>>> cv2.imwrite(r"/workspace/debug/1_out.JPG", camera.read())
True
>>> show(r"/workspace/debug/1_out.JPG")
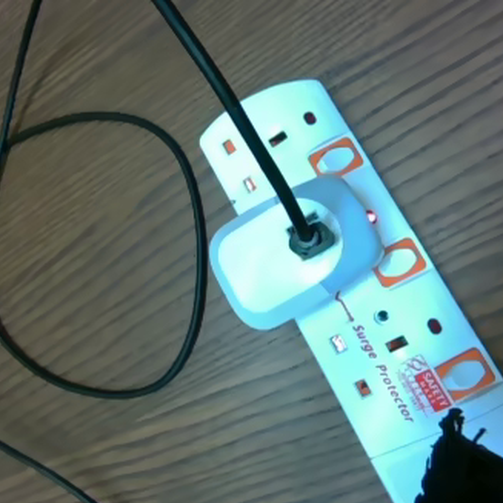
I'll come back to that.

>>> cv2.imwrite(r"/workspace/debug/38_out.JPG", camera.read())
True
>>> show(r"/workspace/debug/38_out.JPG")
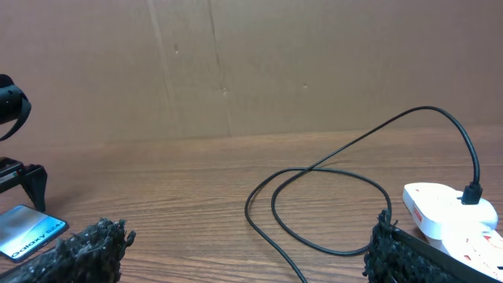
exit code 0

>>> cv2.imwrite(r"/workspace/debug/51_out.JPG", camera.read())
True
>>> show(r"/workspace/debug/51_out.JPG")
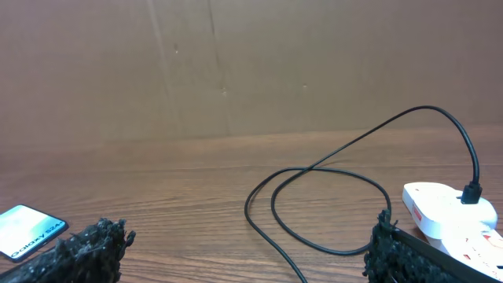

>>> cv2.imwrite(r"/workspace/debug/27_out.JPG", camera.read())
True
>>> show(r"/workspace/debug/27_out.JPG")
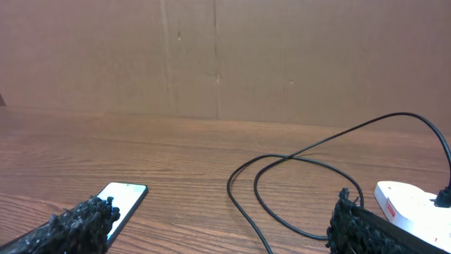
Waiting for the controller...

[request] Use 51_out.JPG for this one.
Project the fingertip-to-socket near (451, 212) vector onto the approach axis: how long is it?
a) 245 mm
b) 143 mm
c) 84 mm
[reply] b) 143 mm
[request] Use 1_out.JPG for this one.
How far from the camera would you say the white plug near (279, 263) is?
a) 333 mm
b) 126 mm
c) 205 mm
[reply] c) 205 mm
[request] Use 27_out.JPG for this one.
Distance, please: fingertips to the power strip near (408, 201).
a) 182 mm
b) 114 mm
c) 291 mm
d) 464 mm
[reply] c) 291 mm
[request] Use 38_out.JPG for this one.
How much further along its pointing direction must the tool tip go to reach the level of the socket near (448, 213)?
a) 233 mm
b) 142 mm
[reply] b) 142 mm
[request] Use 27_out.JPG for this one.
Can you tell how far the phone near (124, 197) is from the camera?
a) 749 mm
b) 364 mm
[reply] b) 364 mm
